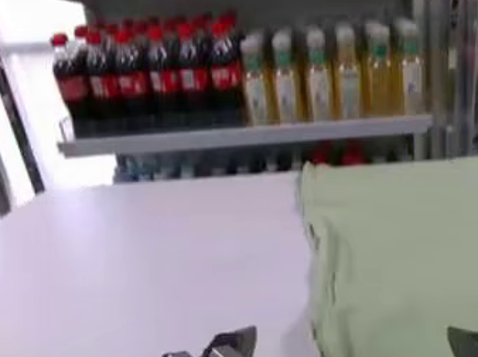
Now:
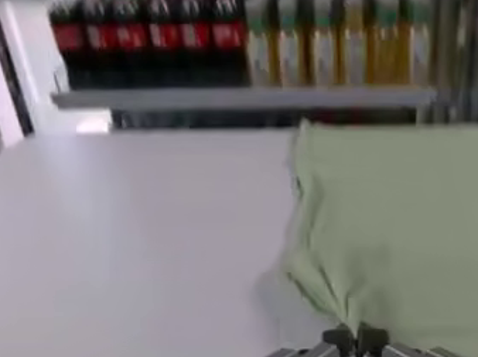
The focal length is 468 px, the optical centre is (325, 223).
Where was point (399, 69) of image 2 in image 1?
[394, 100]
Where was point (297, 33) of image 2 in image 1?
[293, 70]
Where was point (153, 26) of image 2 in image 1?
[153, 72]
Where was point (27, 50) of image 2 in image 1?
[33, 100]
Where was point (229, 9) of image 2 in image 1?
[226, 51]
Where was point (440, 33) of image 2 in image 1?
[432, 60]
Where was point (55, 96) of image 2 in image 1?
[62, 145]
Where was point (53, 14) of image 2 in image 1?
[56, 67]
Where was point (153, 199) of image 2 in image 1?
[162, 251]
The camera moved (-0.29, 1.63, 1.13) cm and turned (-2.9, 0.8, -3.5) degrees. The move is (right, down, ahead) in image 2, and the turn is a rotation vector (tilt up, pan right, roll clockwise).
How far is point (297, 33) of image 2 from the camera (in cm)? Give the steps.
In image 1: (293, 70)
Lens distortion: small
Without the rotation = (293, 70) rotated by (2.9, -0.8, 3.5) degrees = (296, 41)
Shift in y = 41 − 33 = 8 px, too small to triangulate
Estimated depth ≈ 103.1 cm
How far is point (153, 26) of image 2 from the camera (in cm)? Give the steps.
In image 1: (153, 72)
Lens distortion: small
Without the rotation = (153, 72) rotated by (2.9, -0.8, 3.5) degrees = (153, 34)
Shift in y = 34 − 26 = 8 px, too small to triangulate
Estimated depth ≈ 101.2 cm
